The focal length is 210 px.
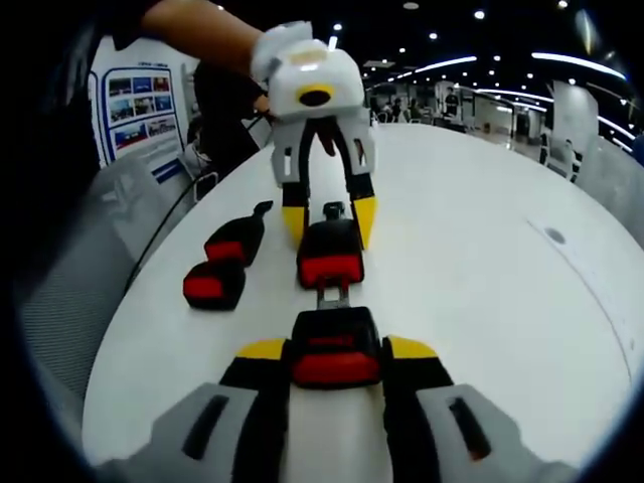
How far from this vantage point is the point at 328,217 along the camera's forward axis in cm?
24.5

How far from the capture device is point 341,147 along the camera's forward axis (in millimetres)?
178

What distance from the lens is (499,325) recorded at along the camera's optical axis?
0.111 meters

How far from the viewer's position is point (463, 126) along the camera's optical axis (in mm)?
4172

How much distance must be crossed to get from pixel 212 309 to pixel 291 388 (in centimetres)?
9.7

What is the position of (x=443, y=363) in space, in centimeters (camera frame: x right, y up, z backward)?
(7.0, -7.2, -10.3)

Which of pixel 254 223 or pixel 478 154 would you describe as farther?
pixel 478 154

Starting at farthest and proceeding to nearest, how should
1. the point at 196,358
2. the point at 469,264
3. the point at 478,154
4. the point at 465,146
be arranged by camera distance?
the point at 465,146, the point at 478,154, the point at 469,264, the point at 196,358

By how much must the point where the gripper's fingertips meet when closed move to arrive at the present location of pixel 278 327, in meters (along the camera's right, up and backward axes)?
(-0.041, 0.004, -0.017)

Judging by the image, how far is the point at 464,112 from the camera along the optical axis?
404.4 cm

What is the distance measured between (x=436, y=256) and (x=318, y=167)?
36.2 cm

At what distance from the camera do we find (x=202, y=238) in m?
0.266

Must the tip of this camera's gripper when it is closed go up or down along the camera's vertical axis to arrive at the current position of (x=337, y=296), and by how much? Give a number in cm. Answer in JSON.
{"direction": "up", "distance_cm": 2.5}

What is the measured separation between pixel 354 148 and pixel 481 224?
0.181 m

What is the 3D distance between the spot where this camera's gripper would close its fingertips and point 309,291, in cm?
5.5

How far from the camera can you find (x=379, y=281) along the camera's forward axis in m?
0.168

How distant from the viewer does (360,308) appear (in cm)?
12.7

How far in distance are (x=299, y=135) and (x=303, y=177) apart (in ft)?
0.131

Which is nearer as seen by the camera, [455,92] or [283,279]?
[283,279]

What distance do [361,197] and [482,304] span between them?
0.448 ft

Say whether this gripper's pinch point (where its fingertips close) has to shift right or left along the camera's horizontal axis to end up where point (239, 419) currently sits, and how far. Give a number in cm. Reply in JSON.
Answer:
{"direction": "left", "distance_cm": 3.0}

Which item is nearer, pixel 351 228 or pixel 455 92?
pixel 351 228

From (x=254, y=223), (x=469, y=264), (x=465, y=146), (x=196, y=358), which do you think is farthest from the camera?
(x=465, y=146)

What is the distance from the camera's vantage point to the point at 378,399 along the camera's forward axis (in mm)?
94

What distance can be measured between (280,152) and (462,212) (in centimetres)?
23.3

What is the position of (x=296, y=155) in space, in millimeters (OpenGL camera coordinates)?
(-30, 81, -174)

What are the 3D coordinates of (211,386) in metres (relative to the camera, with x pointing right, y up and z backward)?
(-0.041, -0.049, -0.054)
